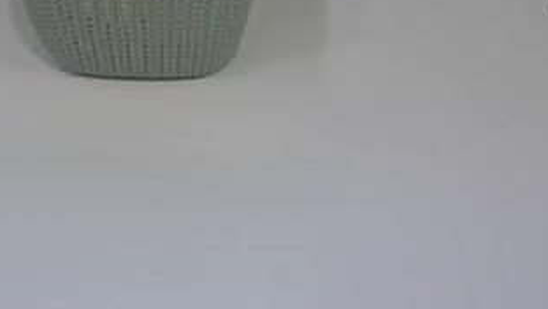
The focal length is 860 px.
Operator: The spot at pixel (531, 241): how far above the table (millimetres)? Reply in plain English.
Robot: It's 0 mm up.
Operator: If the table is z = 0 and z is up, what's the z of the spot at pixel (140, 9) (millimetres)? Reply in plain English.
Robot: It's 63 mm up.
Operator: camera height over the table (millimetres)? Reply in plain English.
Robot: It's 380 mm up.
